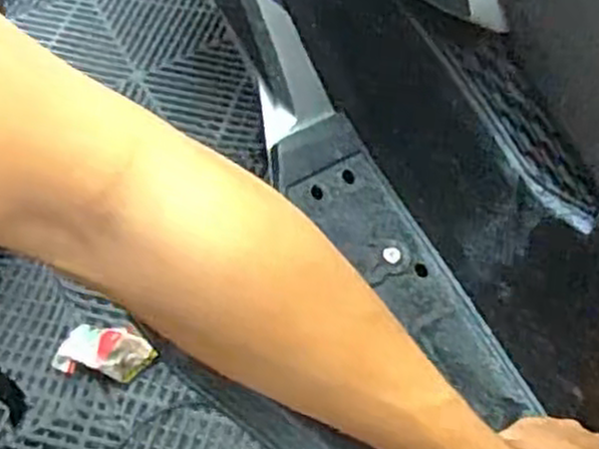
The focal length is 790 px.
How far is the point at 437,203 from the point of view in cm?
52.5

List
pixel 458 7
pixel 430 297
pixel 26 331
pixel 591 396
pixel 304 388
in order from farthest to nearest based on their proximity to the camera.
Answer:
1. pixel 26 331
2. pixel 430 297
3. pixel 591 396
4. pixel 458 7
5. pixel 304 388

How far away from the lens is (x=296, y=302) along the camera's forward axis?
0.961 feet

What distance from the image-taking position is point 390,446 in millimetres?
359

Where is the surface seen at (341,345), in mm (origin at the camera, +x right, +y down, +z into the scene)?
(16, 47, 305)

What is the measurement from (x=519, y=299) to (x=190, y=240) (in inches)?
10.56

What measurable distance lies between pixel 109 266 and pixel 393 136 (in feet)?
0.959

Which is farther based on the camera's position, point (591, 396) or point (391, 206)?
point (391, 206)

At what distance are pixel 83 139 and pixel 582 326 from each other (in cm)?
30.6

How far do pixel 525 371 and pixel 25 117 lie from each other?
0.364 metres

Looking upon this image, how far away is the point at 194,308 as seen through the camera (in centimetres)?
29.8

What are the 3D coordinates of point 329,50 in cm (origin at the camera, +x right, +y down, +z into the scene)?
(2.1, -12.0, 54.2)

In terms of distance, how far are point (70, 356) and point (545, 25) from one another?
582 millimetres

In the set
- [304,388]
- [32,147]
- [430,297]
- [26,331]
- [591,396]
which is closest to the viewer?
[32,147]

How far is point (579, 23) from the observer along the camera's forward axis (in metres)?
0.368

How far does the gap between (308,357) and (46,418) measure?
0.581m

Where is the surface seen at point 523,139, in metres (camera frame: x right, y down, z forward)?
(0.123, -0.047, 0.433)

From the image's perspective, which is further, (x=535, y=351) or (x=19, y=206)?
(x=535, y=351)

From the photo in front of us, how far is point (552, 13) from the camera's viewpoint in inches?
15.01

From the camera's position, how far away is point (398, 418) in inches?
13.42

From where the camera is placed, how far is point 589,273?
0.416 meters

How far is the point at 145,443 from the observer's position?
0.785 meters

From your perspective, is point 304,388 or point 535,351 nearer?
point 304,388
